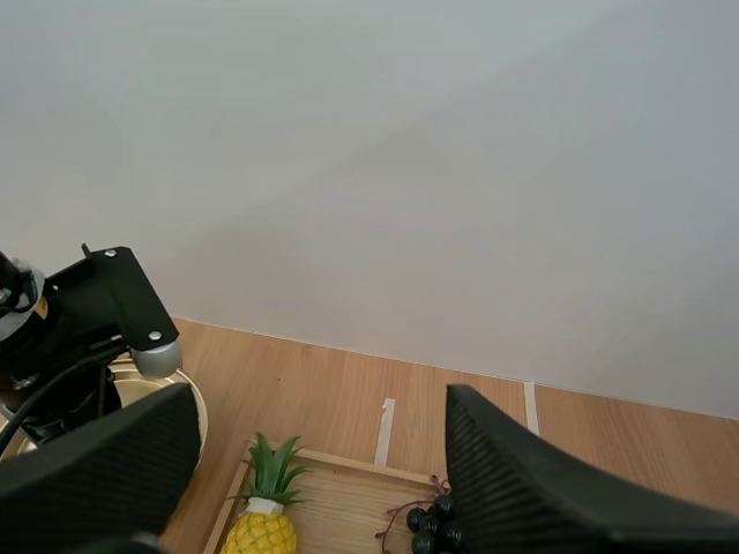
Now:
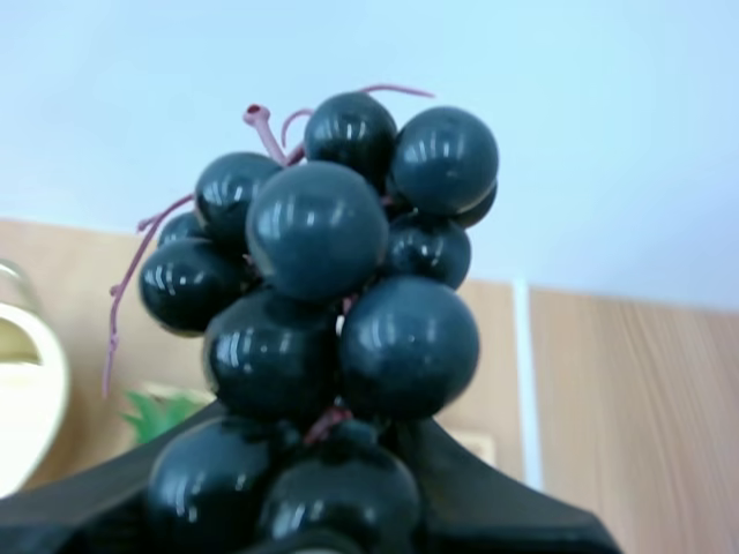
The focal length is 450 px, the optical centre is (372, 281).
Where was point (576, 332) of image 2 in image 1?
[573, 420]
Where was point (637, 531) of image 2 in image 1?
out of view
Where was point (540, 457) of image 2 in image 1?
hidden
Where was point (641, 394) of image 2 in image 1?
[627, 470]
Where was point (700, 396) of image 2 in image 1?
[673, 475]
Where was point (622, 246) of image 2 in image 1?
[602, 351]
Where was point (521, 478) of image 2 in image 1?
hidden
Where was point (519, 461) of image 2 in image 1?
hidden
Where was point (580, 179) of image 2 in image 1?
[568, 301]
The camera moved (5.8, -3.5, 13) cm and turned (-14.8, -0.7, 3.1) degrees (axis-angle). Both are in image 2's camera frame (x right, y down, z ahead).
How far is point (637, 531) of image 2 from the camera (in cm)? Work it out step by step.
In image 1: out of view, so can't triangulate
Depth ≈ 31.8 cm
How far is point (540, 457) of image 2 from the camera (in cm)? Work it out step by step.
In image 1: hidden, so can't triangulate
Depth ≈ 34.3 cm
